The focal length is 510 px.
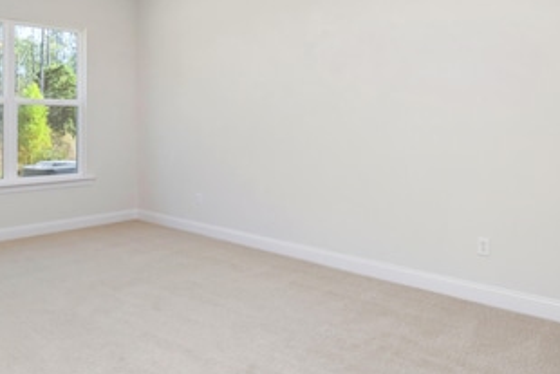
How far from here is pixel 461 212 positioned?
369 centimetres

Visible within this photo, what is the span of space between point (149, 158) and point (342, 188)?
2.58 metres

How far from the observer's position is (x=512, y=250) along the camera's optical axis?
3.52 metres

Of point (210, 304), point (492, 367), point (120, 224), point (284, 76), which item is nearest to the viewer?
point (492, 367)

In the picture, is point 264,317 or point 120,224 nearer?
point 264,317

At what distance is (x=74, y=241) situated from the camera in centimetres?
476

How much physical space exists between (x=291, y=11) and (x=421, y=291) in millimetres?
2452

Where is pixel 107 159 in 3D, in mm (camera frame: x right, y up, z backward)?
(-2009, 314, -5588)

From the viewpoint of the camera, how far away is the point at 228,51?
4873 millimetres

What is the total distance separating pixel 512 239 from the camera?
139 inches

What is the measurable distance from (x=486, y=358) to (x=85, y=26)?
15.4 ft

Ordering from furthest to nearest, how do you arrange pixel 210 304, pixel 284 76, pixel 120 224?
pixel 120 224, pixel 284 76, pixel 210 304

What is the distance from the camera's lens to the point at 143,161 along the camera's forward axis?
231 inches

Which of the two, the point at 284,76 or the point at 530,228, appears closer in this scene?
the point at 530,228

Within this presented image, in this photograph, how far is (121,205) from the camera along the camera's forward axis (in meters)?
5.82

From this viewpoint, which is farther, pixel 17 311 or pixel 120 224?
pixel 120 224

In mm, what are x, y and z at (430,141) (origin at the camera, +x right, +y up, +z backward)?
(1003, 331, -3766)

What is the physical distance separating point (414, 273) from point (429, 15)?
1818 mm

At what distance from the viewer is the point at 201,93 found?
16.9 feet

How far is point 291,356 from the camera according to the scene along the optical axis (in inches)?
106

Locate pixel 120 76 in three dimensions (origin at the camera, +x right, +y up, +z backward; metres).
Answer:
(-1.88, 1.29, -5.62)

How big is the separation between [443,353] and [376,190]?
1.45 metres

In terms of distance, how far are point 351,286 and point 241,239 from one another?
4.64 ft
